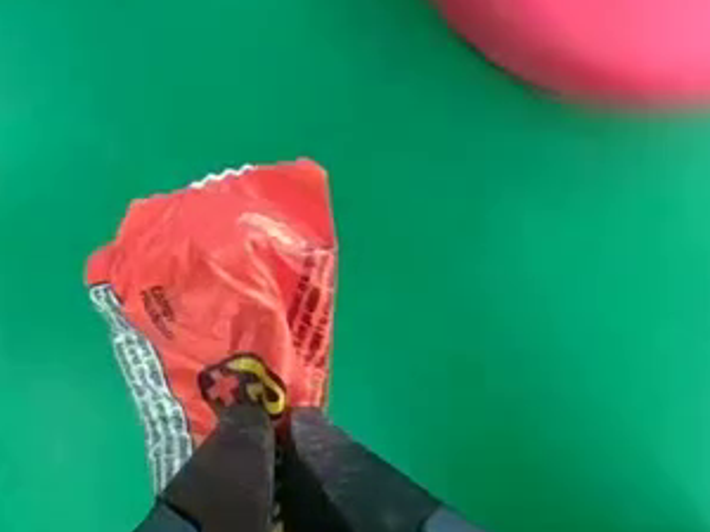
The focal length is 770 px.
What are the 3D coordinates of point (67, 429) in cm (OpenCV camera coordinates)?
(-8.0, 4.6, 20.4)

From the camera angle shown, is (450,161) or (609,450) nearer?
(450,161)

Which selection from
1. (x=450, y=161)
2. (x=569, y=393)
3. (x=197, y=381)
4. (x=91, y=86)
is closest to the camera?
(x=197, y=381)

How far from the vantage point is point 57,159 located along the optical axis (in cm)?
19.4

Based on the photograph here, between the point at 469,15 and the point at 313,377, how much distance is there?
126 millimetres

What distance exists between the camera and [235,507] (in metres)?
0.071

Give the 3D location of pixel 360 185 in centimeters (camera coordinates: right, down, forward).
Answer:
(0.1, -2.2, 21.7)

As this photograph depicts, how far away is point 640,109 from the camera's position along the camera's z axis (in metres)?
0.235

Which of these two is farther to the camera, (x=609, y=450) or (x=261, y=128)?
(x=609, y=450)

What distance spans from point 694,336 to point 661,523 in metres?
0.061

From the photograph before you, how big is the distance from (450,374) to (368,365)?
0.025 m

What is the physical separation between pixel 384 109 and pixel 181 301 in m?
0.119

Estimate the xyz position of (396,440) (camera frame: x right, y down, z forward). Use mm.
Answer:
(12, 52, 231)

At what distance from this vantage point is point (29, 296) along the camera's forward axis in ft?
0.643

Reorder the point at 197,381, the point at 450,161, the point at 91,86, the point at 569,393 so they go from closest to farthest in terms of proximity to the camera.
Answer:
the point at 197,381 → the point at 91,86 → the point at 450,161 → the point at 569,393

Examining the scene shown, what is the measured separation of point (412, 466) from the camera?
9.19 inches

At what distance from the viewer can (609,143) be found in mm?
234

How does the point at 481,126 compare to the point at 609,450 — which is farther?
the point at 609,450

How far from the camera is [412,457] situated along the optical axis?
23.3 cm

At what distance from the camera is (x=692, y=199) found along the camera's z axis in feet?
0.798

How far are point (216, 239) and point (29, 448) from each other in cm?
12.6

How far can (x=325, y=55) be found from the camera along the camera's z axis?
0.209m

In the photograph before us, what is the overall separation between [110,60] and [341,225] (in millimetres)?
76
